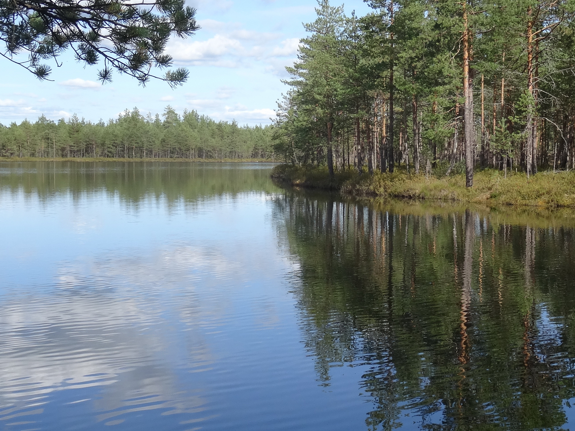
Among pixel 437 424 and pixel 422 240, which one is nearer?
pixel 437 424

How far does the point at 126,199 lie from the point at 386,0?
23625 millimetres

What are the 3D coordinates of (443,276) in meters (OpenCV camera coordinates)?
(4.58, 1.78, 21.57)

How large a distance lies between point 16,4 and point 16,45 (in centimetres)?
98

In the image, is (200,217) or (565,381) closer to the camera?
(565,381)

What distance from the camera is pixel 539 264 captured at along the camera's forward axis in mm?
23094

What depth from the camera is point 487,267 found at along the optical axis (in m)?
22.7

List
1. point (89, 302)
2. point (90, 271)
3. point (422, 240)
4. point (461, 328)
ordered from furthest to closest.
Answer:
point (422, 240) → point (90, 271) → point (89, 302) → point (461, 328)

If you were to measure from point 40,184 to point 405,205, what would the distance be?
4151cm

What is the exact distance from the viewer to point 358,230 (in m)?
34.5

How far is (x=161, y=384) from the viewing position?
1217 cm

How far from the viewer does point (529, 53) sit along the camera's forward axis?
156 feet

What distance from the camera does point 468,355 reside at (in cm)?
1316

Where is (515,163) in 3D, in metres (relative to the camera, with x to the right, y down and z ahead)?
(16.78, -3.87, 53.62)

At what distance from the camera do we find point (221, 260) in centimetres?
2557

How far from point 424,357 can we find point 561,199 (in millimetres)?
33907

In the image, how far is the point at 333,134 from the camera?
7484 cm

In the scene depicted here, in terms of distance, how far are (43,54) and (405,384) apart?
7.04 m

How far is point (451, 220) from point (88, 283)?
21.5 metres

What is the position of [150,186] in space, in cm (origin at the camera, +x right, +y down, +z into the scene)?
(-1313, -281, 7503)

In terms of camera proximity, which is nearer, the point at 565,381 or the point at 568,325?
the point at 565,381

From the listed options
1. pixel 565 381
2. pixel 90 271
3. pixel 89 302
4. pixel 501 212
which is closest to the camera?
pixel 565 381

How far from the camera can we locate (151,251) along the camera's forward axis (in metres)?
27.9
